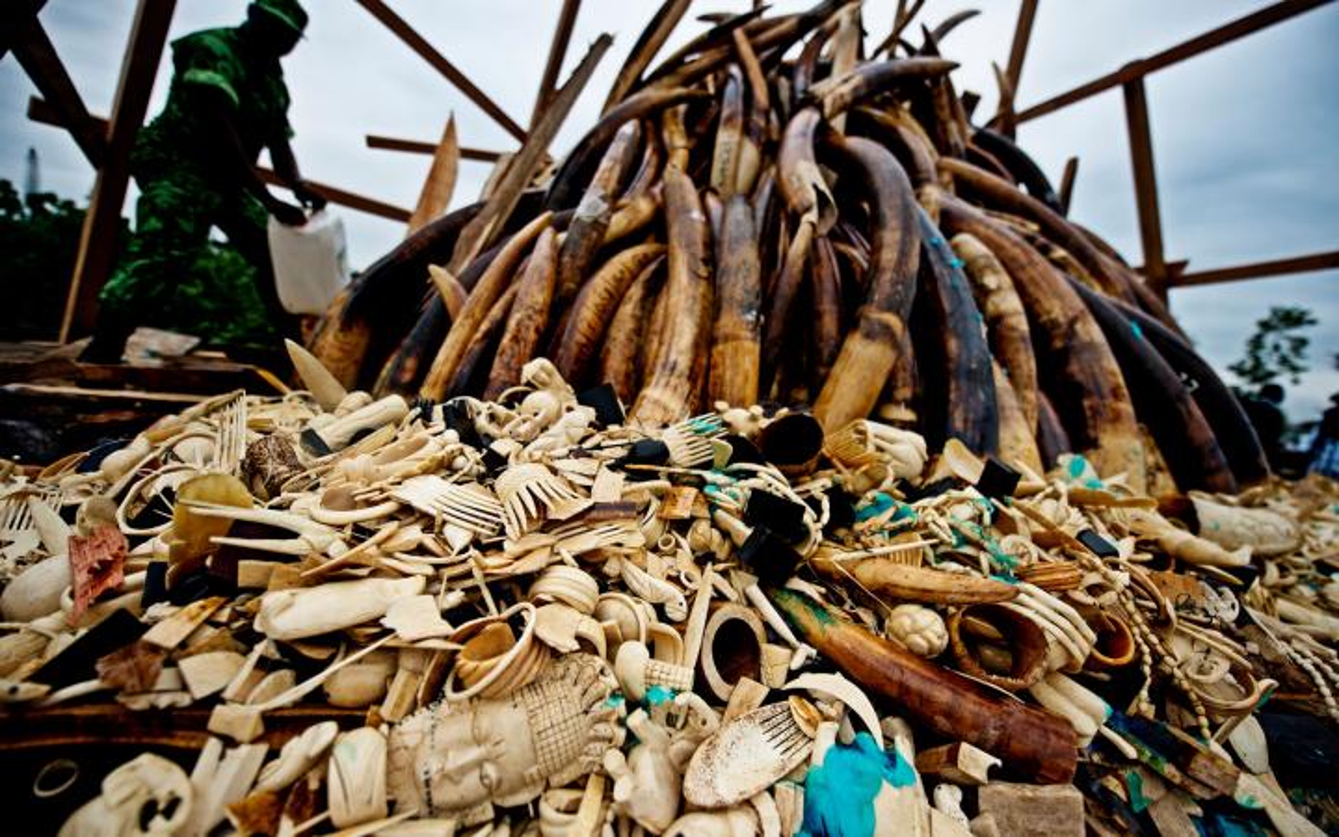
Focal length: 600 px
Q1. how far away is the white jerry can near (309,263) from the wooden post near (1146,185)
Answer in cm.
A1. 411.3 cm

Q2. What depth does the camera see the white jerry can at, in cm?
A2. 220.5 cm

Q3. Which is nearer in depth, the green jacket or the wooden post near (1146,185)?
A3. The green jacket

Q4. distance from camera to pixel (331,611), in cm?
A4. 87.9 cm

